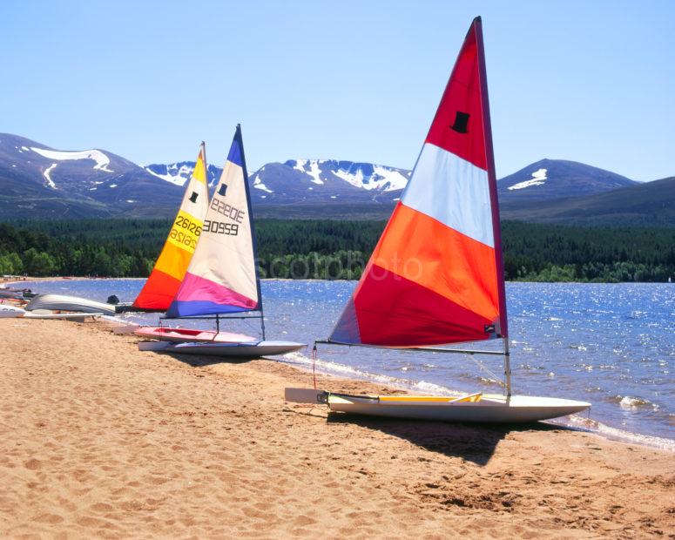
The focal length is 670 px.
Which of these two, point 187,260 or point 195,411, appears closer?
point 195,411

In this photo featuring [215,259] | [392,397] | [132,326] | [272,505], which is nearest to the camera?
[272,505]

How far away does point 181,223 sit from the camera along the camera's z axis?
1056 inches

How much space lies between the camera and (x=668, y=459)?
1205cm

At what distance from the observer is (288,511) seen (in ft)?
25.4

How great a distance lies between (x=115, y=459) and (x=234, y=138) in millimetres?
15763

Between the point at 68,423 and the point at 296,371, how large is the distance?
1132 centimetres

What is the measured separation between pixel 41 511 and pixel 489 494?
559cm

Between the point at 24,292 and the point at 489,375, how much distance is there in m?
46.4

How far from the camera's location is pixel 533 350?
3161cm

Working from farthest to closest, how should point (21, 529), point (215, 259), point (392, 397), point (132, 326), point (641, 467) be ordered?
point (132, 326), point (215, 259), point (392, 397), point (641, 467), point (21, 529)

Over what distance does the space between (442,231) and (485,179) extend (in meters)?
1.24

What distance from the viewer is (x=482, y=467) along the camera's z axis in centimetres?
1056

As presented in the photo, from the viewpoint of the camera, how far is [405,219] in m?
12.9

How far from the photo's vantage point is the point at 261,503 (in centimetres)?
794

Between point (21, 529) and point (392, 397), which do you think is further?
point (392, 397)

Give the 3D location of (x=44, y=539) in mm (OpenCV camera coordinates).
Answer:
(-2836, 2612, 6480)

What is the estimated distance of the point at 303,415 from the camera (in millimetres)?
13719

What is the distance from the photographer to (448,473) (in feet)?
32.7

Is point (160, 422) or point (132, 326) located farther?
point (132, 326)

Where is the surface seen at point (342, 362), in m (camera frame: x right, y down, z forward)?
(0.20, 3.54, 25.48)

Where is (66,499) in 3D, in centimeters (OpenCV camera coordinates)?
(-305, 259, 754)

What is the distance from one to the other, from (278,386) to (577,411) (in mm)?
7837
